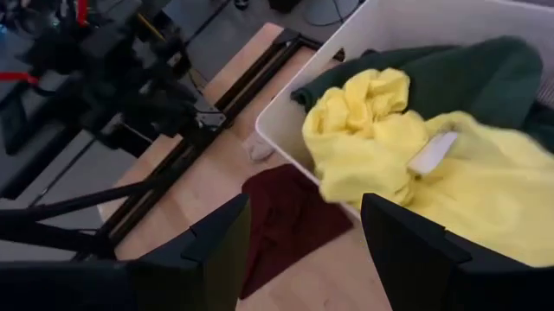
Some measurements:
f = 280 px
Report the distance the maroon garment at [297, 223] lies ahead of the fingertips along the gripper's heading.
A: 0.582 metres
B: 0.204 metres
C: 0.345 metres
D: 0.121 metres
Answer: C
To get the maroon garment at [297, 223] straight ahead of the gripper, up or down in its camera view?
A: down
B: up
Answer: A
